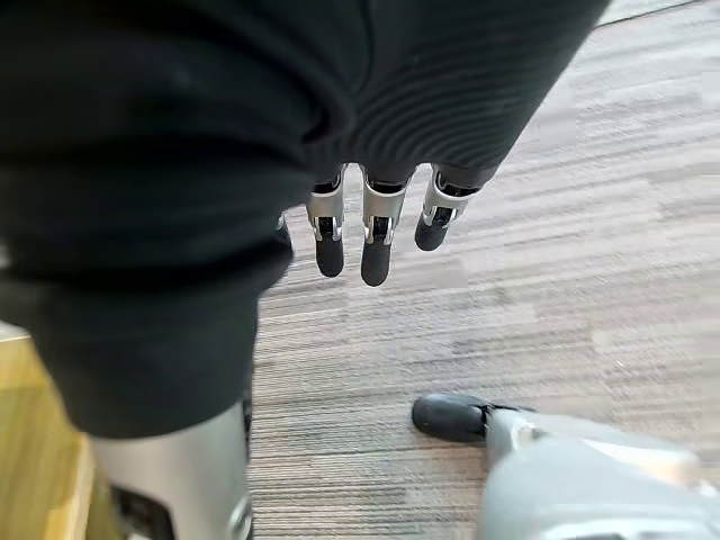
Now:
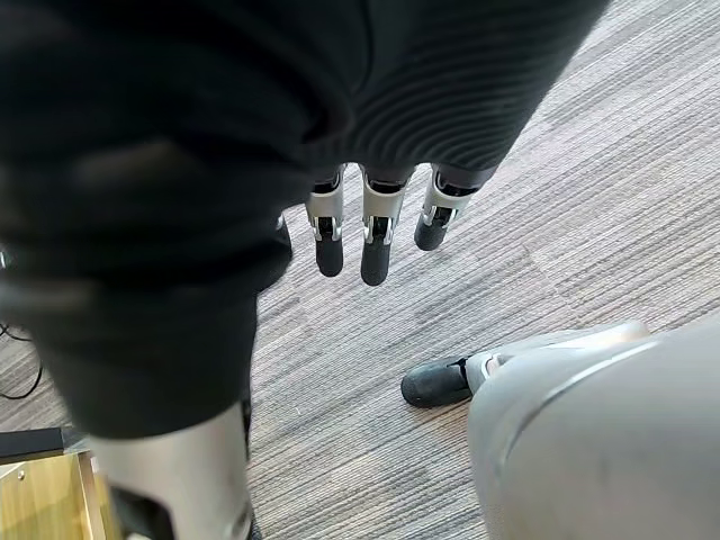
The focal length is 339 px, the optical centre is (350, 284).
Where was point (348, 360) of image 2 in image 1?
[369, 359]
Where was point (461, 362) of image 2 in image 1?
[484, 408]
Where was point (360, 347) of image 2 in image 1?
[386, 351]
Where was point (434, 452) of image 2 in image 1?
[419, 480]
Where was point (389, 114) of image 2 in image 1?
on the gripper
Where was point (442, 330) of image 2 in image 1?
[473, 368]
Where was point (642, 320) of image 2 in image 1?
[677, 439]
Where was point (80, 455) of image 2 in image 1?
hidden
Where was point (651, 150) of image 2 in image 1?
out of view
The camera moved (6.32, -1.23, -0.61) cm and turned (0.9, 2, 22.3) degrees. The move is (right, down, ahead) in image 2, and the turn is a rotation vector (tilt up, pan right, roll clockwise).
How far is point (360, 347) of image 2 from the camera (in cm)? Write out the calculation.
In image 1: (386, 351)
Lens distortion: small
Without the rotation = (386, 351) rotated by (-0.9, -2, -22.3) degrees = (398, 340)
Shift in x = 398 - 360 = 38 px
Pixels from centre = 398 - 350 = 48 px
Depth = (focal length * move right - pixels from centre * move ahead) / shift = (339 * 6.32 - 48 * (-0.61)) / 38 = (2142.48 - (-29.28)) / 38 = 2171.76 / 38 = 57.2 cm
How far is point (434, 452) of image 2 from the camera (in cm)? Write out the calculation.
In image 1: (419, 480)
Lens distortion: small
Without the rotation = (419, 480) rotated by (-0.9, -2, -22.3) degrees = (477, 446)
Shift in x = 477 - 434 = 43 px
Pixels from centre = 477 - 350 = 127 px
Depth = (focal length * move right - pixels from centre * move ahead) / shift = (339 * 6.32 - 127 * (-0.61)) / 43 = (2142.48 - (-77.47)) / 43 = 2219.95 / 43 = 51.6 cm
